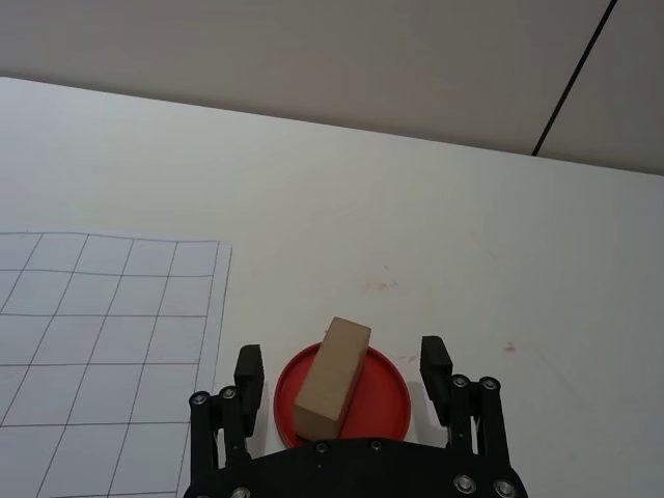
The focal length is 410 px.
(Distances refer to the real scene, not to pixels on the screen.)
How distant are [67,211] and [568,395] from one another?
33.1cm

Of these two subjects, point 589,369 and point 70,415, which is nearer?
point 70,415

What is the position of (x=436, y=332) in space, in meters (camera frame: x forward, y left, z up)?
(0.249, -0.063, -0.051)

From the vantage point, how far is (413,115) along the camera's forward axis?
386 mm

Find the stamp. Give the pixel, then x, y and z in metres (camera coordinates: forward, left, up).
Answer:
(332,380), at (0.170, 0.001, -0.055)

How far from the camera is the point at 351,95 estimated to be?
37.5 centimetres

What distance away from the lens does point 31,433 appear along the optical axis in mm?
184

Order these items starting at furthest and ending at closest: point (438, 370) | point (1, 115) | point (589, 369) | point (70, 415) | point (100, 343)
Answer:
point (1, 115) > point (589, 369) > point (100, 343) > point (70, 415) > point (438, 370)

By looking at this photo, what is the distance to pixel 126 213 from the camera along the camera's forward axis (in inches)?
10.67

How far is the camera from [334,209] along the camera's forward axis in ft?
0.992

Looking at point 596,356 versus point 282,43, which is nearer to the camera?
point 596,356

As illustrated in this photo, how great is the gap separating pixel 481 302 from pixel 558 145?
231 mm

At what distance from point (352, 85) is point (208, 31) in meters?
0.130

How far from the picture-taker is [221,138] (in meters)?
0.336

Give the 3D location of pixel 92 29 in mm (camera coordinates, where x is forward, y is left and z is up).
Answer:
(339, 203, 185)

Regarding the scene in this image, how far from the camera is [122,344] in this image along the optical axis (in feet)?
0.709

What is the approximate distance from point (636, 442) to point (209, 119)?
14.67 inches

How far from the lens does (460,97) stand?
0.374 metres
